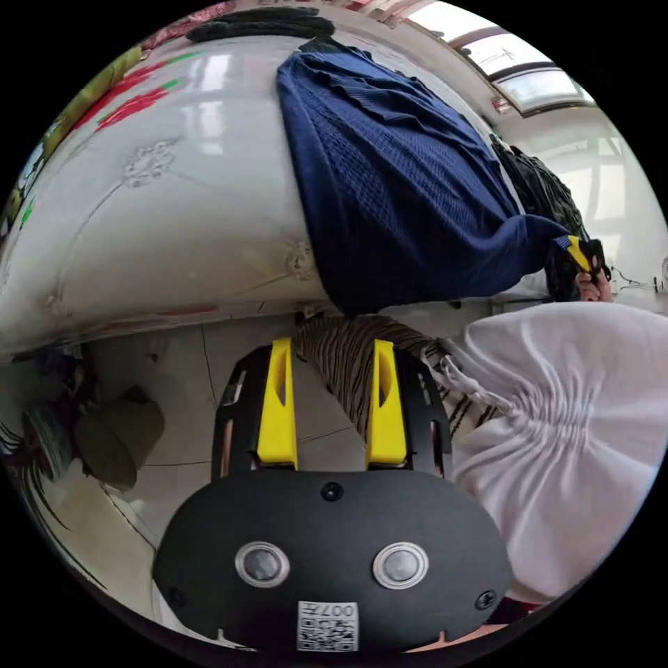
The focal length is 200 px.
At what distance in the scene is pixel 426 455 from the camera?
6.0cm

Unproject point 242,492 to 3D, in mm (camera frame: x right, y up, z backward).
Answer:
(-27, -44, -43)

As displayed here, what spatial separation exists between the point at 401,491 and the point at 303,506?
28 mm

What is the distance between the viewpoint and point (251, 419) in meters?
0.07

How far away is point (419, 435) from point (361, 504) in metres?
0.04

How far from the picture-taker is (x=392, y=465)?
0.202 ft

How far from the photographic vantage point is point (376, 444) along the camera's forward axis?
0.212ft

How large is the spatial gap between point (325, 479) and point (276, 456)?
0.02 metres

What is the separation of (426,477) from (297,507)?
0.128ft

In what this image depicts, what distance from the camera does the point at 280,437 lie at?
0.07m

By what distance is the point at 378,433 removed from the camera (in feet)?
0.22

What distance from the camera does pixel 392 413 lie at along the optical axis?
75 mm

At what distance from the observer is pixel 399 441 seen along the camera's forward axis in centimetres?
6.5

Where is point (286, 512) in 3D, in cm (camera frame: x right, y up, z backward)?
(-1.4, -4.7, -4.0)

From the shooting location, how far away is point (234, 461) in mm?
56

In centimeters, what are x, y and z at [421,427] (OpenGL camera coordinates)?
(3.5, -3.5, -7.0)
